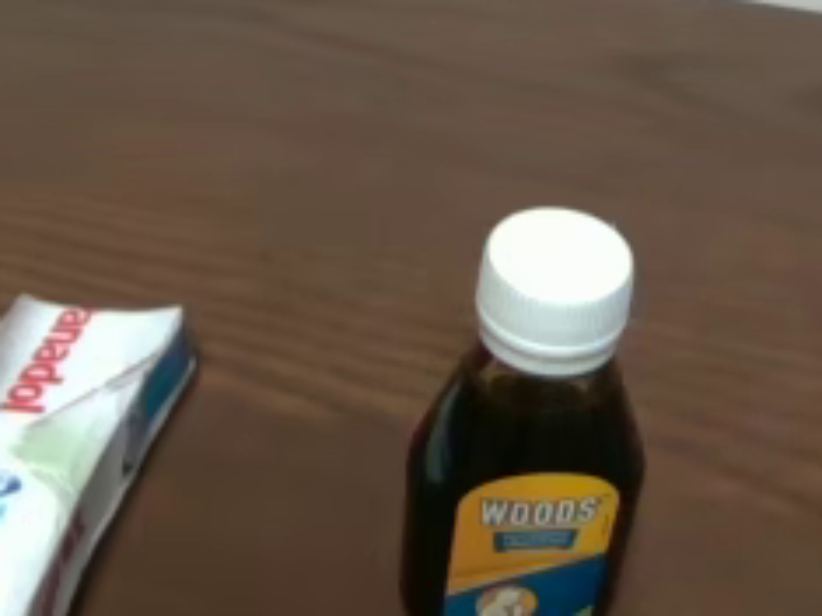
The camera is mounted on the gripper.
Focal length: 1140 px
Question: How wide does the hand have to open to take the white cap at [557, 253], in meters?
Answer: 0.028

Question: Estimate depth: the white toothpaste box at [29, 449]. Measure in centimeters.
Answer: 26.9

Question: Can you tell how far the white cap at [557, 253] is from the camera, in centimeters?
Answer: 22.1

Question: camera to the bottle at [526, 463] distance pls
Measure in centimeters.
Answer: 23.2

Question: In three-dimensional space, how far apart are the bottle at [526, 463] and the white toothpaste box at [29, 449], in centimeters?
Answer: 12.3

